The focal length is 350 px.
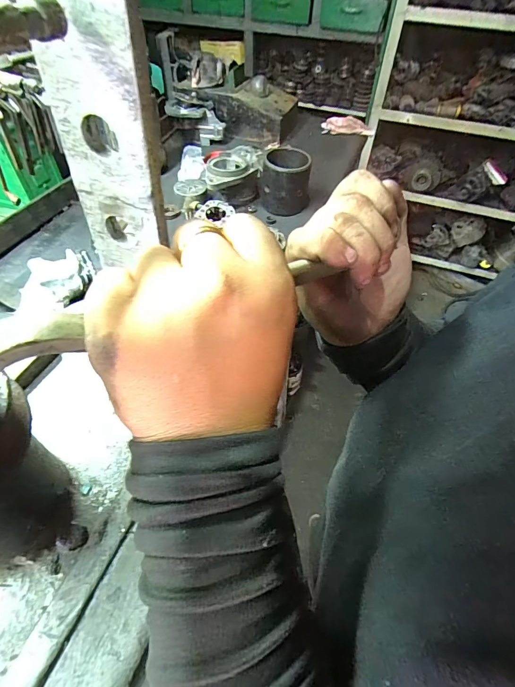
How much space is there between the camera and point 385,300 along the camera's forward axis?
23.1 cm

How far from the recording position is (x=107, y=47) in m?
0.14

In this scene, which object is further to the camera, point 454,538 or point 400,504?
point 400,504

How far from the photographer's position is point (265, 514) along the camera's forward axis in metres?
0.14

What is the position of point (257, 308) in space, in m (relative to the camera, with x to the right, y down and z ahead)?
(0.000, -0.013, 0.128)

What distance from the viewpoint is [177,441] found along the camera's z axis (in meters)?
0.13

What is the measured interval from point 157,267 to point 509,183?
6.485ft

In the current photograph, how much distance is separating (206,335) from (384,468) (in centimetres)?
15.2

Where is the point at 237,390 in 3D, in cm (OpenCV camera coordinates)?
(-0.8, 1.8, 13.6)

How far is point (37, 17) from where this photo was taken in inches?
4.72

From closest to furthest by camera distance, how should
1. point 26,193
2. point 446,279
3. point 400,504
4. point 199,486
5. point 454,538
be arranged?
point 199,486 < point 454,538 < point 400,504 < point 26,193 < point 446,279

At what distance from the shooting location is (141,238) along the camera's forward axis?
0.671 ft

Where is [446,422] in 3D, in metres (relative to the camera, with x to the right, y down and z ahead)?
(0.106, 0.044, 0.199)

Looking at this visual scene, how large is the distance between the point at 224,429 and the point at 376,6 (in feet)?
5.83

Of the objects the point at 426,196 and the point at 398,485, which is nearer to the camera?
the point at 398,485

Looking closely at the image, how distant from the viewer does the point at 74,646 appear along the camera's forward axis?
15.6 cm

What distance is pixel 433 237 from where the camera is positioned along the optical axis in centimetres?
183.1

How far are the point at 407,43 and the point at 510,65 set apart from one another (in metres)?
0.39

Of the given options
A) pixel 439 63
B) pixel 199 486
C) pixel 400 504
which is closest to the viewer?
pixel 199 486

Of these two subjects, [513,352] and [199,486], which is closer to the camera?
[199,486]

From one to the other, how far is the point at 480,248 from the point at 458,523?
2.03 m

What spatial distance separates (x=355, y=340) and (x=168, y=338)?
153 mm

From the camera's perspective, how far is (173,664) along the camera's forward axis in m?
0.12
